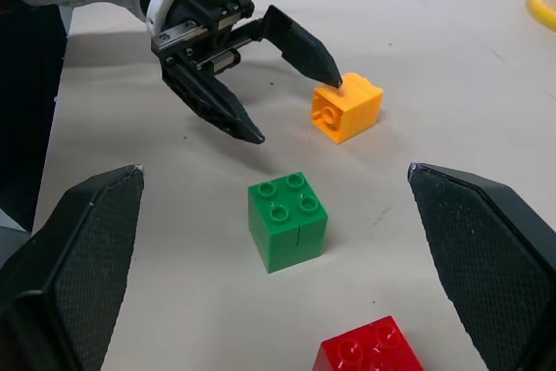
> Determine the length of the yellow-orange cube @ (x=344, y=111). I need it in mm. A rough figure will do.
53 mm.
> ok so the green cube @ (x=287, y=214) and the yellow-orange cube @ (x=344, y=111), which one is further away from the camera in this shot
The yellow-orange cube.
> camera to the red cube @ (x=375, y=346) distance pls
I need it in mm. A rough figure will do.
146 mm.
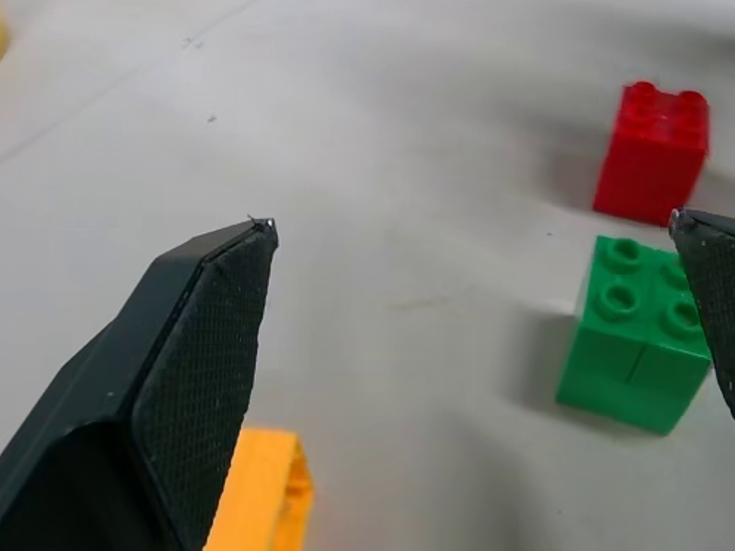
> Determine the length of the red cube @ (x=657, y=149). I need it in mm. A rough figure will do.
48 mm.
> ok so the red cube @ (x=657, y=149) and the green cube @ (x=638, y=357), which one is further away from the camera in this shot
The red cube.
